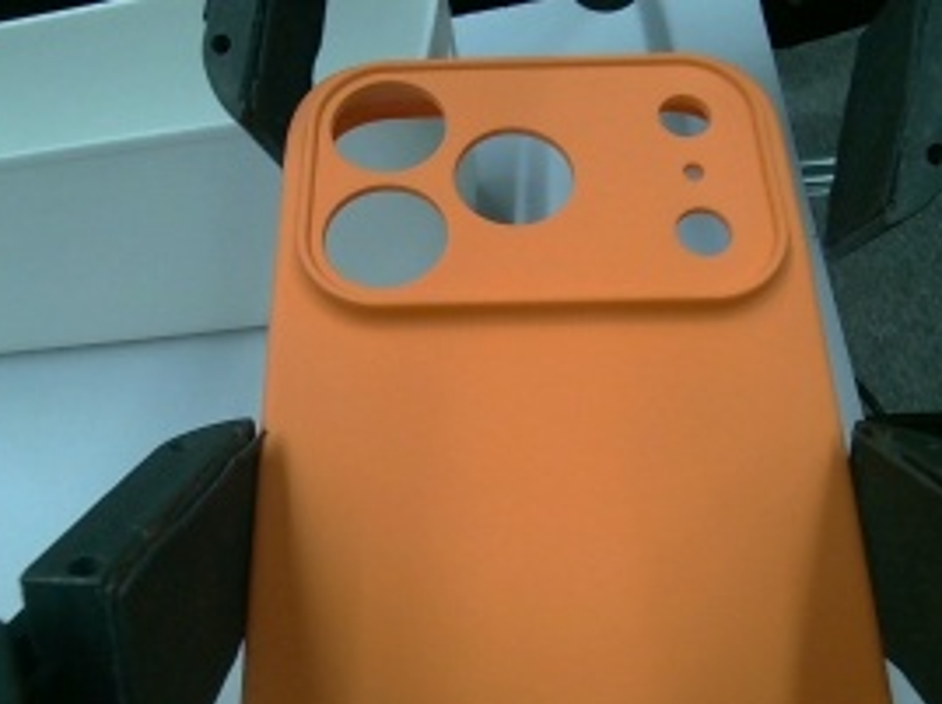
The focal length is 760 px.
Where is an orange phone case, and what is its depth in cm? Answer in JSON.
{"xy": [565, 646], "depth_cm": 7.9}
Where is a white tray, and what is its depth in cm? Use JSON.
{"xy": [50, 218], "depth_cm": 25.2}
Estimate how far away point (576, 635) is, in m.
0.079
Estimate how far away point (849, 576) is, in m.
0.082
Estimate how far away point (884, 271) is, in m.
1.049
